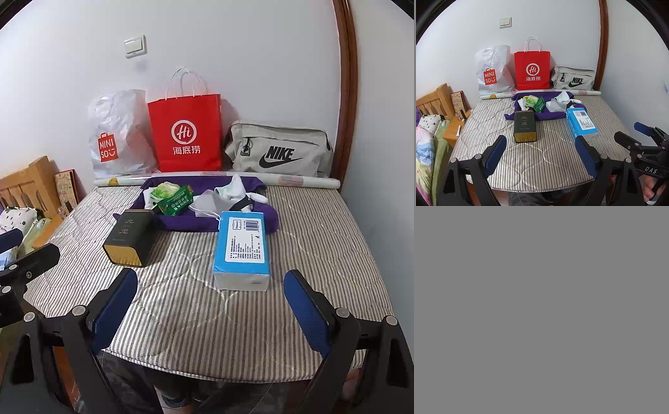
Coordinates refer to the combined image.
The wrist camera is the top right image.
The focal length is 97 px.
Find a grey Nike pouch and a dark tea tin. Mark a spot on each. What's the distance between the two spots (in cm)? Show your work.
Grey Nike pouch: at (574, 78), depth ≈ 62.7 cm
Dark tea tin: at (525, 127), depth ≈ 33.2 cm
Gap in the image plane ≈ 40.0 cm
Depth gap = 62.7 - 33.2 = 29.5 cm
Total distance = √(gap in the image plane² + depth gap²) = √(40.0² + 29.5²) = 49.7 cm
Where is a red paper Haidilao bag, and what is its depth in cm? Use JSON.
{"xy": [532, 71], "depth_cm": 59.5}
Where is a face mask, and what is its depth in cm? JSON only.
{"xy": [561, 100], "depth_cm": 52.5}
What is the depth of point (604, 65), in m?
0.670
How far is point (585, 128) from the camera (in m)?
0.333
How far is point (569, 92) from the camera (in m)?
0.610
